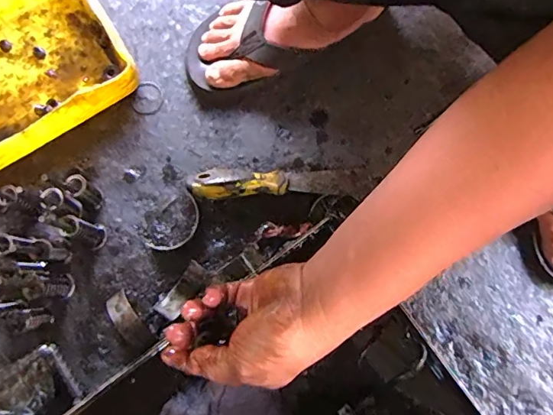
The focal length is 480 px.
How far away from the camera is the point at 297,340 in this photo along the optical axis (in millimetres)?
304

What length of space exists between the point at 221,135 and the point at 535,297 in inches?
15.16

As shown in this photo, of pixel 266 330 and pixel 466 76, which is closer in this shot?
pixel 266 330

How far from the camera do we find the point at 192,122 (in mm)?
556

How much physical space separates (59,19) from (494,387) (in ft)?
2.124

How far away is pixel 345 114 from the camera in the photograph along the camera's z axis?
0.559 meters

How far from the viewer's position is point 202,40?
550 mm

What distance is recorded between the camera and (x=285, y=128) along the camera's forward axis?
0.555 m

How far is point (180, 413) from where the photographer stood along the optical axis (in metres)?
0.466

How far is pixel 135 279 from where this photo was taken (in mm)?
526

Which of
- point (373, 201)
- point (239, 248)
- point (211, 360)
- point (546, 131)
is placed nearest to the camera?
point (546, 131)

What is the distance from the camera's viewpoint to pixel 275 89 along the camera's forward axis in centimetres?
56.3

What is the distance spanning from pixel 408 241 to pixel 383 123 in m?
0.300

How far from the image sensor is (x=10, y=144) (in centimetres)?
50.3

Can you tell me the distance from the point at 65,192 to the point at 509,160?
41.6 cm

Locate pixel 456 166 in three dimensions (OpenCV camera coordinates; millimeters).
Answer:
(101, -23, 271)

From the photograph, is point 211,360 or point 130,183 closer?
point 211,360

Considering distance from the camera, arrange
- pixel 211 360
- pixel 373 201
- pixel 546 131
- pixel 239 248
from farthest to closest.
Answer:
1. pixel 239 248
2. pixel 211 360
3. pixel 373 201
4. pixel 546 131

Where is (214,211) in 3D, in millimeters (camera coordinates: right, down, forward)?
(-70, 4, 538)

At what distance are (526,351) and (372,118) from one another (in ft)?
0.970

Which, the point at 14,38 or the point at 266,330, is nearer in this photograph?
the point at 266,330

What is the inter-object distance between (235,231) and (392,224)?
0.887ft

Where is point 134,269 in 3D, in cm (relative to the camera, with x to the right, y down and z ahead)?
(-15.6, 6.7, 52.9)
